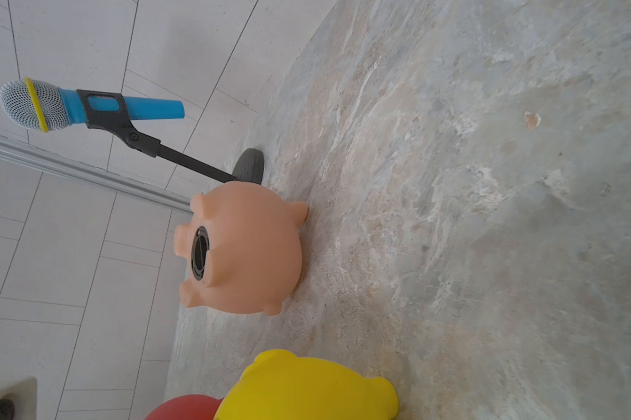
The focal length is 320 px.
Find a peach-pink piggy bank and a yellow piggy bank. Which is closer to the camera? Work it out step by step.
Peach-pink piggy bank: pixel (238, 244), depth ≈ 25.8 cm
Yellow piggy bank: pixel (316, 414), depth ≈ 15.7 cm
Compare the depths: 15.7 < 25.8
Answer: yellow piggy bank
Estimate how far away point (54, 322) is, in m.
0.68
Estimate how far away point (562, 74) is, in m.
0.16
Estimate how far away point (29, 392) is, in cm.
17.2
